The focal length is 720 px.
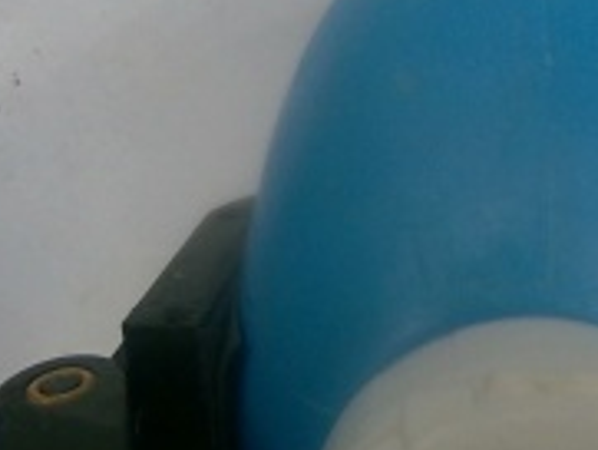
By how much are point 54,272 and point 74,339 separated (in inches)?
0.91

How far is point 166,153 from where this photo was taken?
23.3 cm

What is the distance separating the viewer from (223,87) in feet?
0.740

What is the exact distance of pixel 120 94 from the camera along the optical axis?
23.1cm

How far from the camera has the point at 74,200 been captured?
0.794 ft

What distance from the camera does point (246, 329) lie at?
0.280 feet

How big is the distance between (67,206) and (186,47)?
65mm

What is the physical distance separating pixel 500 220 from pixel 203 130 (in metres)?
0.170

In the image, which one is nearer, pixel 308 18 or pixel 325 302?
pixel 325 302

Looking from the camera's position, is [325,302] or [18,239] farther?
[18,239]

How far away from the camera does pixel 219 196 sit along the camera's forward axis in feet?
0.767

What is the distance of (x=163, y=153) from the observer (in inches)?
9.20

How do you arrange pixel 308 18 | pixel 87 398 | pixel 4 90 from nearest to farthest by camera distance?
pixel 87 398 < pixel 308 18 < pixel 4 90

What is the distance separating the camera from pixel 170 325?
77 millimetres

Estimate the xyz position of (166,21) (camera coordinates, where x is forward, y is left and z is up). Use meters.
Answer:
(0.224, 0.039, 0.062)

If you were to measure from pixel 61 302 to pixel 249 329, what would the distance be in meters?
0.181

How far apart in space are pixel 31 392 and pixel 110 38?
0.564ft

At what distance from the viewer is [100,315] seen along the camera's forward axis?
25.0 cm

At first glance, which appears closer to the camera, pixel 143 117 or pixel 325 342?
pixel 325 342

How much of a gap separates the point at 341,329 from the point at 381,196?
1.4 centimetres

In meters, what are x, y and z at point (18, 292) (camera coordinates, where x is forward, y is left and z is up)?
(0.253, 0.090, -0.022)

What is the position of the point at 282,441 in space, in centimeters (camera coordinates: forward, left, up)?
(7.9, 0.1, -2.3)

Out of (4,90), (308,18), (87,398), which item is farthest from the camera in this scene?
(4,90)
